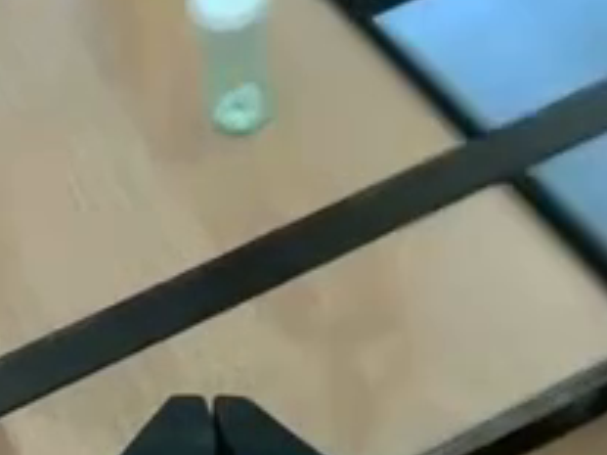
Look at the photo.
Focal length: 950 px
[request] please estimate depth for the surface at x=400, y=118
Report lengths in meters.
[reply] Somewhere near 0.386 m.
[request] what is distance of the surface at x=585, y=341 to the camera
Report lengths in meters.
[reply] I'd estimate 0.323 m.
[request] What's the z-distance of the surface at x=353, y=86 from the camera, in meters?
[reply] It's 0.397 m away.
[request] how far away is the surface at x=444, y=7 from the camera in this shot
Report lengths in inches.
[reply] The depth is 69.7 in.
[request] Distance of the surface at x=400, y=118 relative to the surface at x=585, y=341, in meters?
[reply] Roughly 0.114 m.
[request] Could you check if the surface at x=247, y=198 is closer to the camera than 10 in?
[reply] nope
